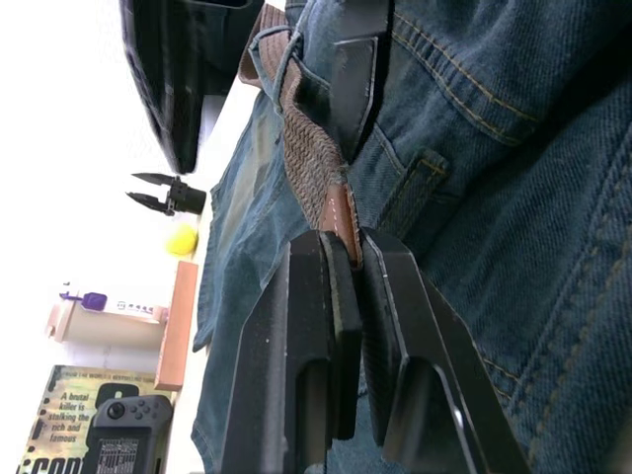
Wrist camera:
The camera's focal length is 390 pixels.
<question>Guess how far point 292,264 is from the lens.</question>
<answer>7.4 centimeters</answer>
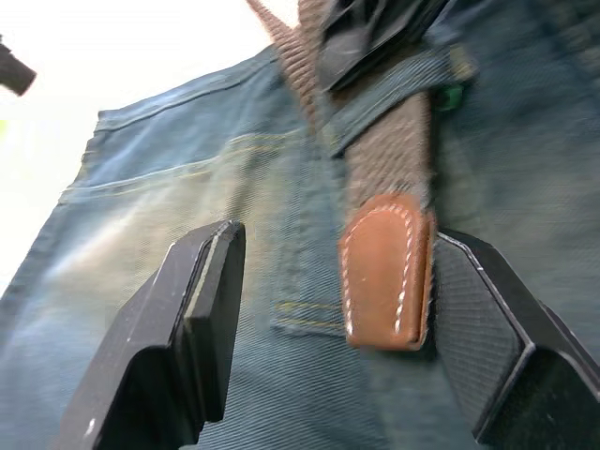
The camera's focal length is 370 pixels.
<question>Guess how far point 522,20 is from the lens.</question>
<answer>13.8 centimeters</answer>
